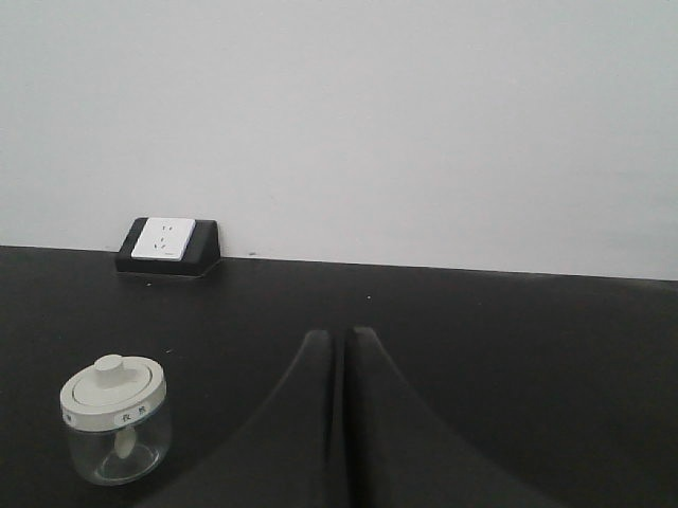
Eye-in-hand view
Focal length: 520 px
**Question:** From end to end, how long is the socket? In inches, please. Round it. Reply in plain English.
**Answer:** close to 6 inches

**Question:** which one closer to camera, the socket or the black table? Reply in plain English.
**Answer:** Pretty sure it's the black table.

**Question:** Determine the distance from the jar to the socket. In inches, please. Round it. Reply in plain English.
**Answer:** Just about 20 inches.

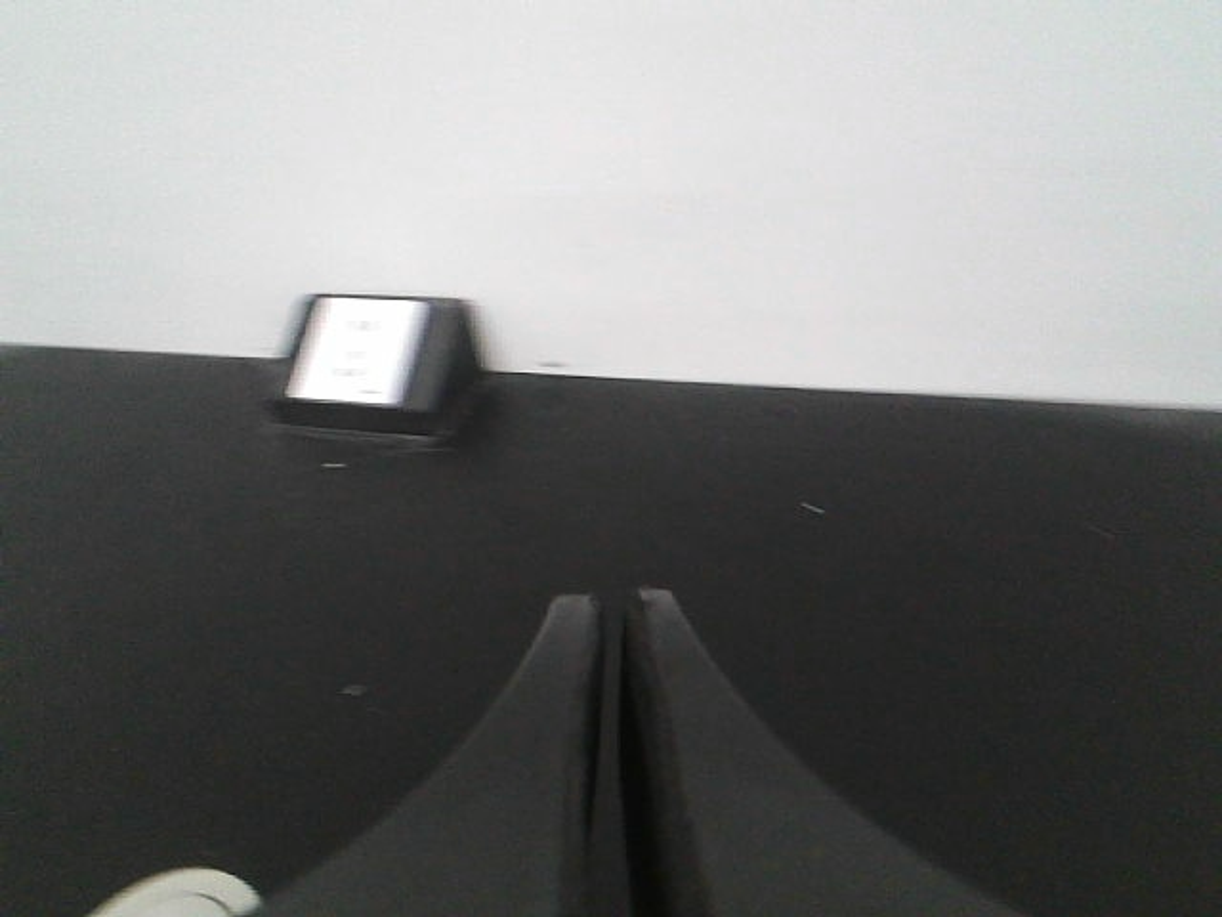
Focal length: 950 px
**Question:** which one closer to camera, the black table or the blurred socket box? Reply in plain English.
**Answer:** Pretty sure it's the black table.

**Question:** Determine the distance from the blurred socket box to the black table. In inches, please. Round it. Reply in plain English.
**Answer:** Just about 17 inches.

